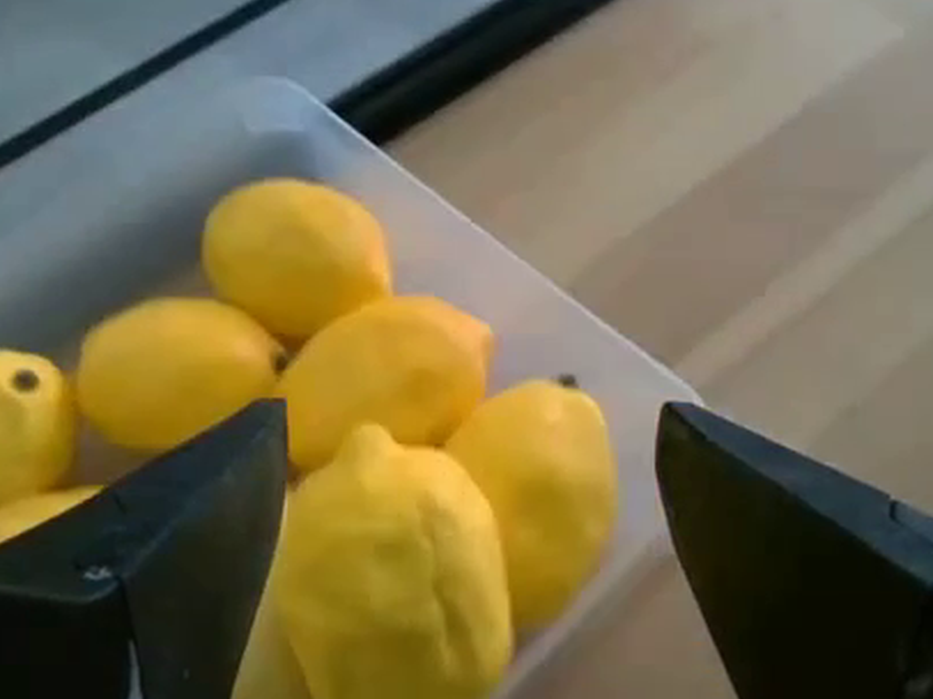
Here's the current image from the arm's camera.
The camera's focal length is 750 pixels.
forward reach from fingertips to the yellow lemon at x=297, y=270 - 0.118 metres.
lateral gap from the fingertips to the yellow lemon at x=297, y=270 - 0.043 metres left.
